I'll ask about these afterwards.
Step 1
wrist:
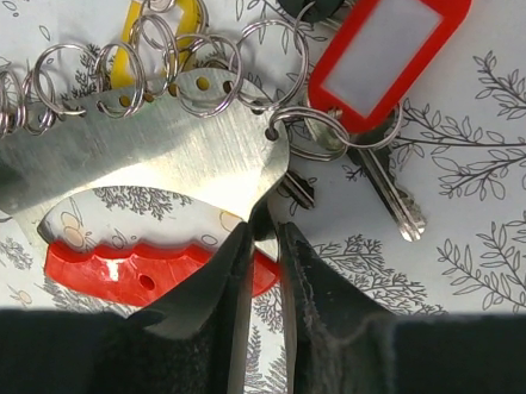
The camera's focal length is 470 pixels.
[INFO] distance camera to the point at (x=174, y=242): 0.177 m
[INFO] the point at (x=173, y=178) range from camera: 0.156 m
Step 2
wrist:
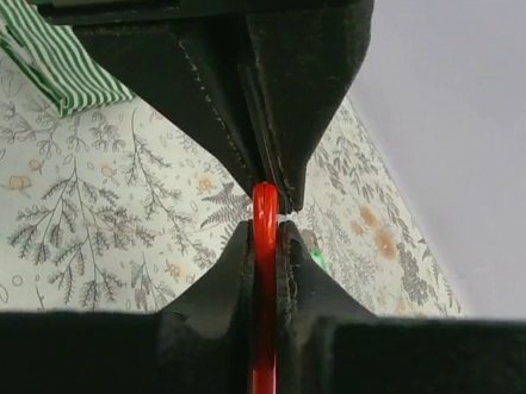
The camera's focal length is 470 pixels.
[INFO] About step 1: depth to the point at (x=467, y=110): 0.113 m
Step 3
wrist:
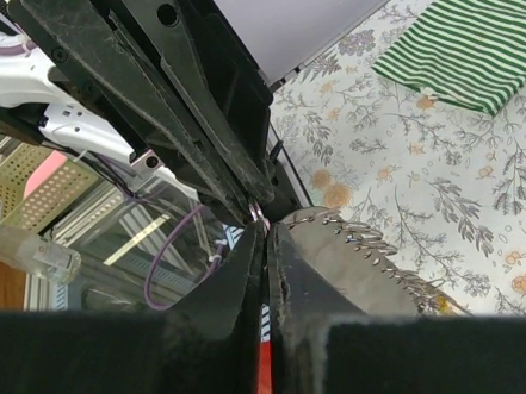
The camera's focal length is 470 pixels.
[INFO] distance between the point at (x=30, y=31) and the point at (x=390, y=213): 0.430 m
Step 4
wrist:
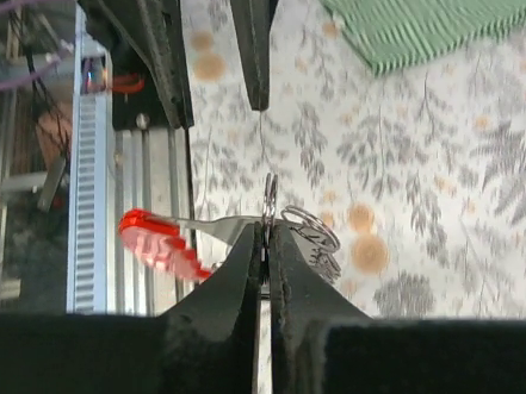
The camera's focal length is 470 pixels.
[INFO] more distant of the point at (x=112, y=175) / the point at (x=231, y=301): The point at (x=112, y=175)
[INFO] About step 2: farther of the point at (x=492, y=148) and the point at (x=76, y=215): The point at (x=492, y=148)
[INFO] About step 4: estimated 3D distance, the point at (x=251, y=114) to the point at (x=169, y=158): 0.108 m
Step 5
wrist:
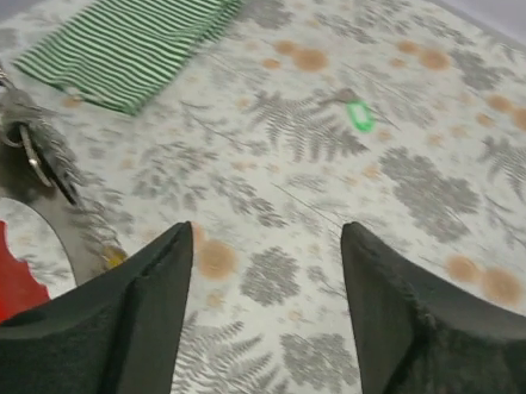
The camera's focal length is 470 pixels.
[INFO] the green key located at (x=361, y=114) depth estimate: 0.582 m
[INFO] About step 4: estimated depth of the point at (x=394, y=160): 0.530 m
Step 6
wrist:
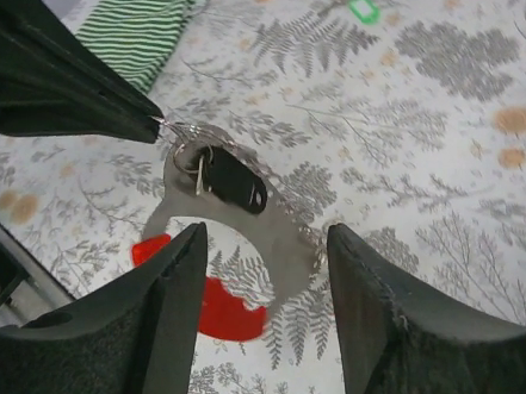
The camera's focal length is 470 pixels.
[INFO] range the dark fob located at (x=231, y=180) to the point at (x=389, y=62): 0.317 m
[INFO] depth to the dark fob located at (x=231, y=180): 0.231 m
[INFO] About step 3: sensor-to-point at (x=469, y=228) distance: 0.472 m
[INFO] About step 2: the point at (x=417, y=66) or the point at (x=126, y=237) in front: The point at (x=126, y=237)
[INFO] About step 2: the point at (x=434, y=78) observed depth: 0.665 m
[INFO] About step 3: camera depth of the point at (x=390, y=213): 0.532 m
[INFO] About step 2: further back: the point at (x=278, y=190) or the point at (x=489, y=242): The point at (x=489, y=242)
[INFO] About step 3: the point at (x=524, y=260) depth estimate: 0.429 m
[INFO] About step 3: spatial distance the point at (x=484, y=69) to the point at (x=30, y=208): 0.868 m
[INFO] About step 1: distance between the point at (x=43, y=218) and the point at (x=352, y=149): 0.138 m
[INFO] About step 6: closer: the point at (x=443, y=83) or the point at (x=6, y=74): The point at (x=6, y=74)
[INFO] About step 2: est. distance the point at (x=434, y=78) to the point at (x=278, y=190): 0.611 m
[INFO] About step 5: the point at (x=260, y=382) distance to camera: 0.422 m
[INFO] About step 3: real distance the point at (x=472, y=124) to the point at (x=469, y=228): 0.128 m
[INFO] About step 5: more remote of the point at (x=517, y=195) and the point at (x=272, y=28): The point at (x=272, y=28)
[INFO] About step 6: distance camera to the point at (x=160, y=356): 0.089 m
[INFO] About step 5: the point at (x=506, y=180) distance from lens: 0.533 m
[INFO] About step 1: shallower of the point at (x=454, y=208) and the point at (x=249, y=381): The point at (x=454, y=208)
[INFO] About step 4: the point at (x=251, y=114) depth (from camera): 0.546 m
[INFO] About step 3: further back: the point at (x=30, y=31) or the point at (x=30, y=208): The point at (x=30, y=208)
